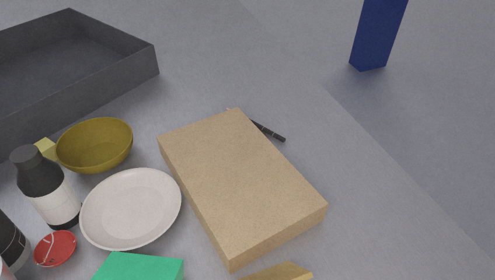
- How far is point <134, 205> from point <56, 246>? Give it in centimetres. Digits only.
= 10.8
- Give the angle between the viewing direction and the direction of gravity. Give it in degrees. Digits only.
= 46
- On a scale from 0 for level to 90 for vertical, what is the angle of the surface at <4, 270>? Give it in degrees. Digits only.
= 84
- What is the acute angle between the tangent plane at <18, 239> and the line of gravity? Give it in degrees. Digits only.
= 0
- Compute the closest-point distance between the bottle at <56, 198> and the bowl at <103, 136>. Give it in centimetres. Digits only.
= 3.1
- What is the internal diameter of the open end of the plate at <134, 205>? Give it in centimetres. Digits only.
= 13.3
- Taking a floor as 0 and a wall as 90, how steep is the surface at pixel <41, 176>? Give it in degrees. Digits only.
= 65
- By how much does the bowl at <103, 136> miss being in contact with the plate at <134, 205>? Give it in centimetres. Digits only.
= 1.2
